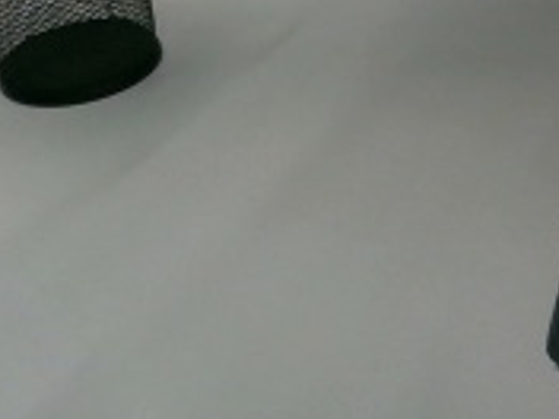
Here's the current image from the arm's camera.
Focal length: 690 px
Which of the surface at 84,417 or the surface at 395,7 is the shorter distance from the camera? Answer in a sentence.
It's the surface at 84,417.
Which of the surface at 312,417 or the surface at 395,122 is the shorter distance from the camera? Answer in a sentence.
It's the surface at 312,417.
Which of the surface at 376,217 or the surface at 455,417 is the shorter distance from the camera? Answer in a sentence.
It's the surface at 455,417.
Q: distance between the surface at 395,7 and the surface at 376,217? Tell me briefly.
roughly 17.8 centimeters
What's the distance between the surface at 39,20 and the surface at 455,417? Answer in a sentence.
That's roughly 24.1 centimeters.
